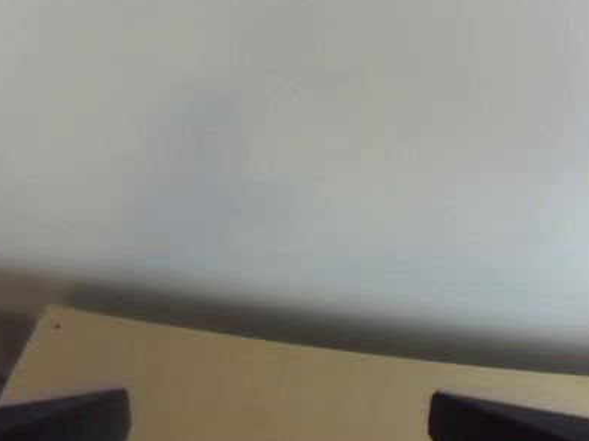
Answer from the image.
Q: Checking: how far is the surface at (88, 45) from my camera right now?
1. 12 inches
2. 18 inches
A: 2
Q: Verify: the surface at (41, 328) has smaller depth from the camera than the surface at (160, 268).
1. Yes
2. No
A: 1
Q: What's the camera depth reading for the surface at (136, 11)?
1. 35 inches
2. 17 inches
3. 8 inches
A: 2
Q: Compute the depth of the surface at (454, 270) in camera coordinates.
1. 22 inches
2. 12 inches
A: 1
Q: depth from camera for the surface at (328, 377)
1. 29 inches
2. 19 inches
A: 2
Q: I'd like the distance from the camera to the surface at (170, 54).
1. 39 inches
2. 86 inches
3. 18 inches
A: 3
Q: how far is the surface at (160, 268) from the surface at (328, 377) in real life
1. 10 inches
2. 19 inches
A: 1
